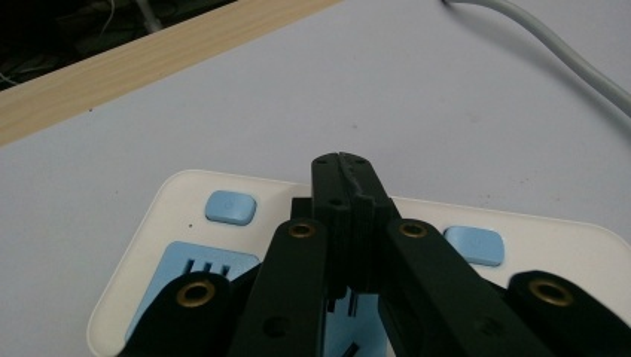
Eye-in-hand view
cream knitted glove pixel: Cream knitted glove not found
depth reading for the surface at (x=508, y=94): 0.185 m
